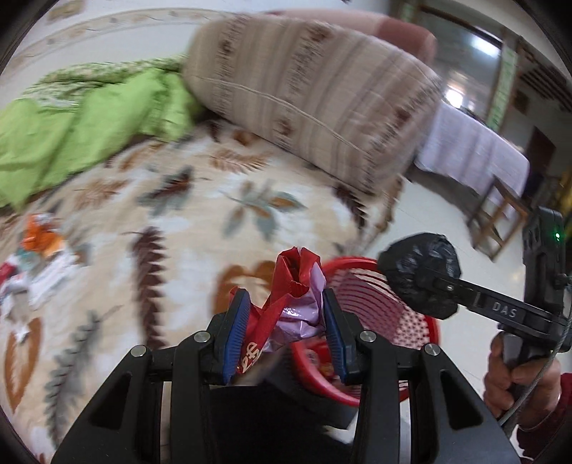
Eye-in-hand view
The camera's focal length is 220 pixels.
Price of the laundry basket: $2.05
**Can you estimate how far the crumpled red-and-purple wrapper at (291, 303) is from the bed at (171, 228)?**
27.5 centimeters

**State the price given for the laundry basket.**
$2.05

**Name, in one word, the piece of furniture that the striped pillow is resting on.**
Bed

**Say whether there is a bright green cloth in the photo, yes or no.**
Yes, there is.

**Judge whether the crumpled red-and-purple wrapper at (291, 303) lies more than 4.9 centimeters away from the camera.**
yes

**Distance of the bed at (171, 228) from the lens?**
30.5 centimeters

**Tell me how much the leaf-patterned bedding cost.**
Can't tell from the photo.

